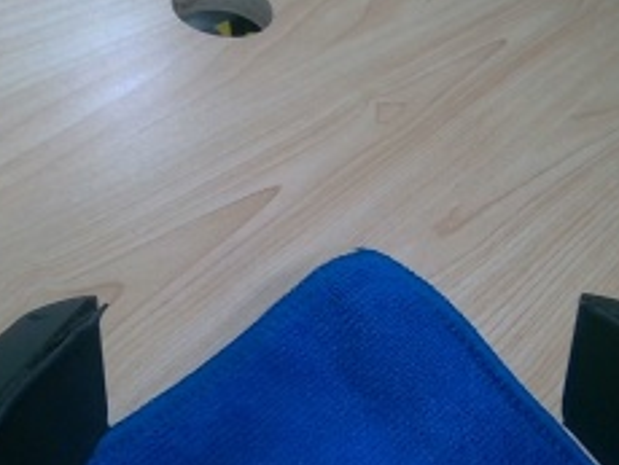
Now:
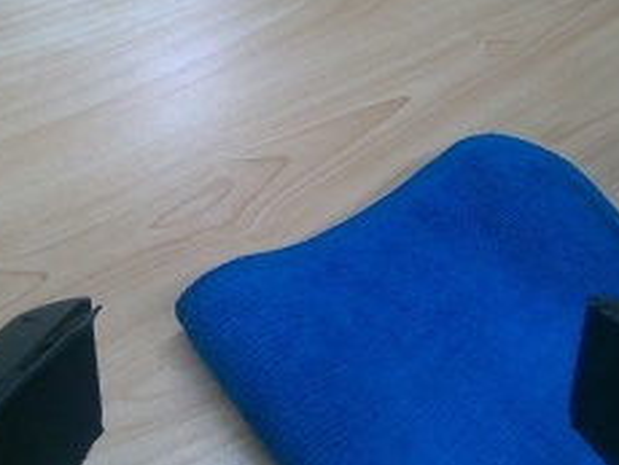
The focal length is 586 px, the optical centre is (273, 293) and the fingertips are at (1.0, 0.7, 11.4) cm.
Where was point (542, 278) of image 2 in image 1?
[415, 441]
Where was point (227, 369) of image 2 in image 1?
out of view
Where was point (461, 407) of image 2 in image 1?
out of view
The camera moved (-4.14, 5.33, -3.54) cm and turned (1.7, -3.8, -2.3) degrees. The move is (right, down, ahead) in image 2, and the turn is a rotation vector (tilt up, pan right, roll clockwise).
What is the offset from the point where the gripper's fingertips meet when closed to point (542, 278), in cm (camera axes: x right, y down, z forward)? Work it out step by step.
Same point in image 1: (415, 441)
Lens distortion: small
Corrected for the turn = (415, 441) rotated by (-1.7, 3.8, 2.3) degrees = (452, 469)
Parallax in y = 469 - 278 = 191 px
Pixels from centre = 469 - 293 = 176 px
Depth = (focal length · move down - pixels from centre · move ahead) / parallax = (586 · 5.33 - 176 · (-3.54)) / 191 = (3123.38 - (-623.04)) / 191 = 3746.42 / 191 = 19.6 cm
Right of the camera = (x - centre x) · depth / focal length = (542 - 273) · 19.6 / 586 = 9.0 cm
Down from the camera = (y - centre y) · depth / focal length = (278 - 293) · 19.6 / 586 = -0.5 cm
From the fingertips = (right, down, depth) - fingertips = (9.0, -0.5, 19.6) - (1.0, 0.7, 11.4) = (8.0, -1.2, 8.2) cm
Would the fingertips close on that exact spot? no
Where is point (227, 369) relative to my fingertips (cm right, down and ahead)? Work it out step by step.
Same point in image 1: out of view, so can't triangulate
Estimated depth ≈ 15.9 cm
Right of the camera = (x - centre x) · depth / focal length = (227 - 273) · 15.9 / 586 = -1.2 cm
Down from the camera = (y - centre y) · depth / focal length = (369 - 293) · 15.9 / 586 = 2.1 cm
From the fingertips = (right, down, depth) - fingertips = (-1.2, 2.1, 15.9) - (1.0, 0.7, 11.4) = (-2.2, 1.4, 4.5) cm
Would the fingertips close on that exact spot? no
